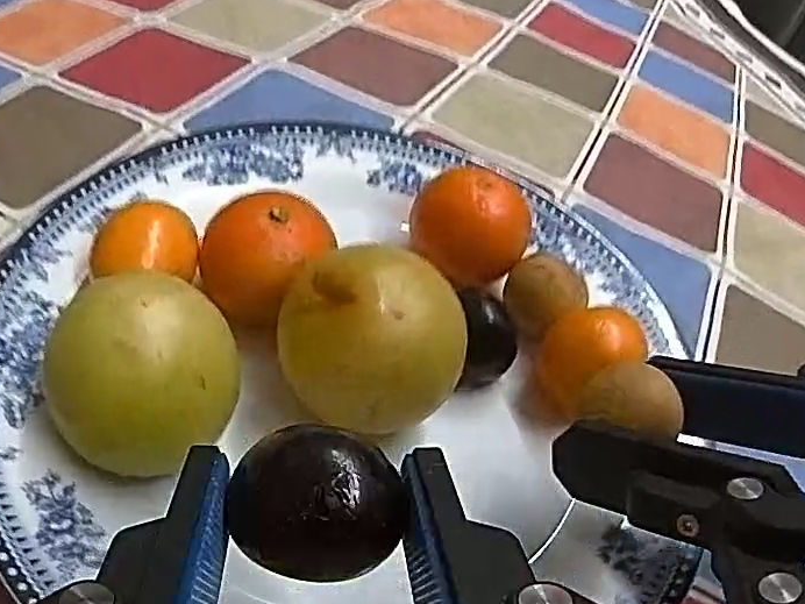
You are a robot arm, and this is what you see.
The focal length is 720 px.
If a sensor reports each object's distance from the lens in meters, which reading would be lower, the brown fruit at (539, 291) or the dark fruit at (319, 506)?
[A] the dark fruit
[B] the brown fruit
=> A
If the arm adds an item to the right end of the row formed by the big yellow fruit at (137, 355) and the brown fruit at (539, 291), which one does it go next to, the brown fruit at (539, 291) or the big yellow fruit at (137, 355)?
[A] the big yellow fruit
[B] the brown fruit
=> B
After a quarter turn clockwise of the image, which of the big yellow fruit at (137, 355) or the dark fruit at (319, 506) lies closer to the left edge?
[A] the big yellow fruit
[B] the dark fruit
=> B
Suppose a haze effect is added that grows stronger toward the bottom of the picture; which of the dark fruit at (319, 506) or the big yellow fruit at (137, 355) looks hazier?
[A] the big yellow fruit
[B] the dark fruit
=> B
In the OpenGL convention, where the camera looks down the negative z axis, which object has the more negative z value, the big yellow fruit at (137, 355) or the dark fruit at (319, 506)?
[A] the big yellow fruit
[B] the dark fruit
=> A
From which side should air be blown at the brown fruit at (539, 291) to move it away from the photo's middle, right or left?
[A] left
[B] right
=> A
